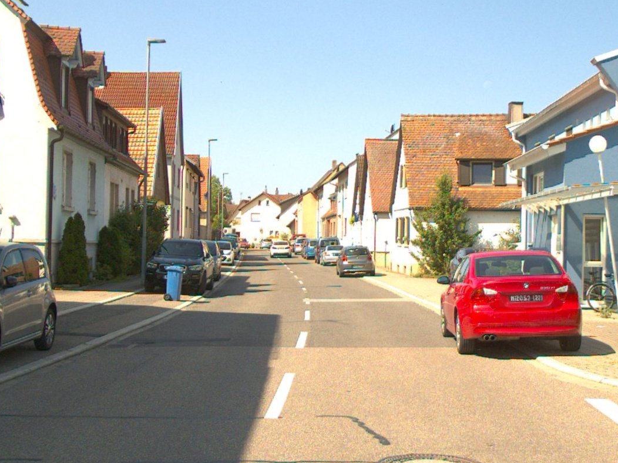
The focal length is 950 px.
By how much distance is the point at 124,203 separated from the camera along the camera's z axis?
41688mm

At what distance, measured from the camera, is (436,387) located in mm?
10587

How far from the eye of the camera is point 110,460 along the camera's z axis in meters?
6.92

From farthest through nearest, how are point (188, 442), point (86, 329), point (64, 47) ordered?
point (64, 47), point (86, 329), point (188, 442)

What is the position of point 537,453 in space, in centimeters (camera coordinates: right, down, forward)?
(175, 163, 725)

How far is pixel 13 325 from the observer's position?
12.1 metres

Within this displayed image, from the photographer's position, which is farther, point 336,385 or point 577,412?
point 336,385

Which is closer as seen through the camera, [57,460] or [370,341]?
[57,460]

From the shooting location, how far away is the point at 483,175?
45.9m

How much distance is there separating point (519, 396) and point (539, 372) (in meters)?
1.98

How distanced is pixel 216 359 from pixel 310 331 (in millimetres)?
5091

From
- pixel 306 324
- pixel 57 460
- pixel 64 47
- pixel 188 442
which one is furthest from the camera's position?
pixel 64 47

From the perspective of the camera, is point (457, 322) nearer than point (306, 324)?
Yes

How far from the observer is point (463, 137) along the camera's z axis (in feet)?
156

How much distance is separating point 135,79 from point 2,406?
56.9 metres

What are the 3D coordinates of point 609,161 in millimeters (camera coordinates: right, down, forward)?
(7380, -1652, 23267)

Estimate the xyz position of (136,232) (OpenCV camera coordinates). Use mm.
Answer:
(-7340, 23, 40471)

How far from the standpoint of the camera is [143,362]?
1272 cm

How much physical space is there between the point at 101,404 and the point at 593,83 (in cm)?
1863

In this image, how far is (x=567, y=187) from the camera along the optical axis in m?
23.3

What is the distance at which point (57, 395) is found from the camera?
9827mm

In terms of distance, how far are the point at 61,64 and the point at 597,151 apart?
56.9 ft

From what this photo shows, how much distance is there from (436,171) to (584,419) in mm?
38260
